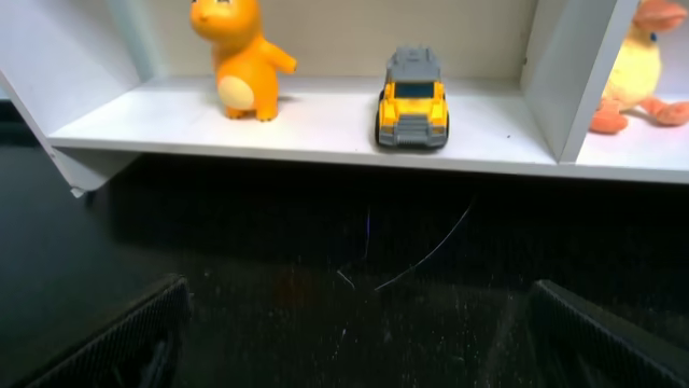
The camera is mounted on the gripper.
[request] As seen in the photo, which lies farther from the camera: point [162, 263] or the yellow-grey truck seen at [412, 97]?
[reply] point [162, 263]
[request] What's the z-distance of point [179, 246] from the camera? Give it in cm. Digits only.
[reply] 36.5
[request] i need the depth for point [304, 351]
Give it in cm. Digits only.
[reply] 26.3
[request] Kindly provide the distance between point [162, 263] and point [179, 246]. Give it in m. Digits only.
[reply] 0.025
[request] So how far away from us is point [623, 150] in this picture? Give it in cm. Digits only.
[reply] 28.6
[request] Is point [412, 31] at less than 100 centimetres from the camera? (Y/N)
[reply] Y
